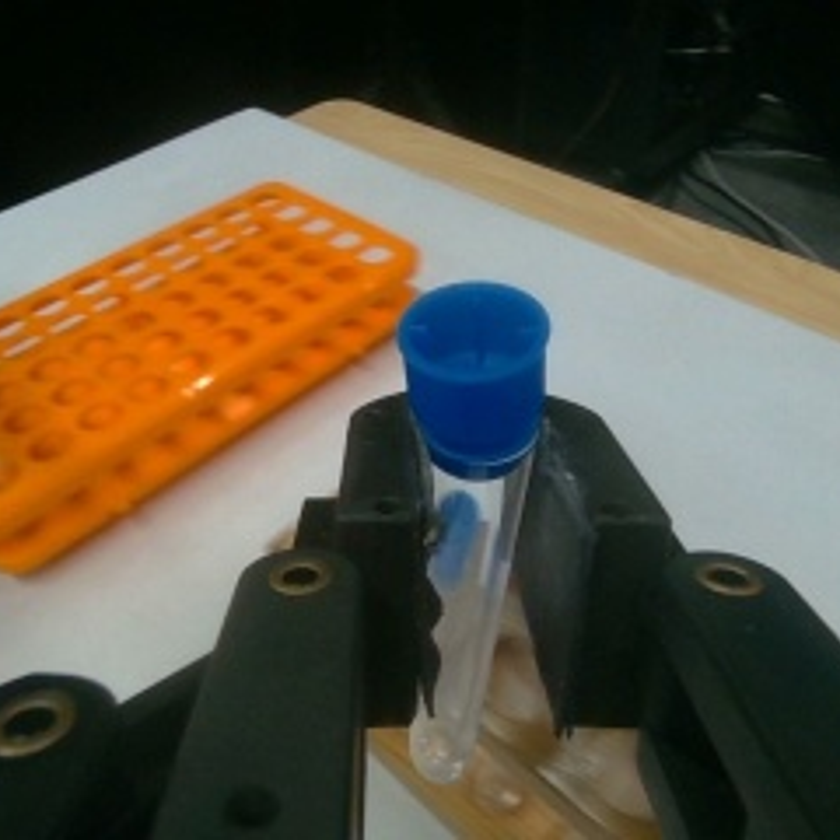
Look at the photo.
Width of the blue cap seen at <474, 327> please. Report lengths in meters.
Approximately 0.012 metres.
How long is the blue cap seen at <474, 327>, measured along its longest visible side (meters)?
Approximately 0.019 metres.
Tell me the distance from the viewpoint to the blue cap seen at <474, 327>. Report lengths in meters.
Approximately 0.070 metres.
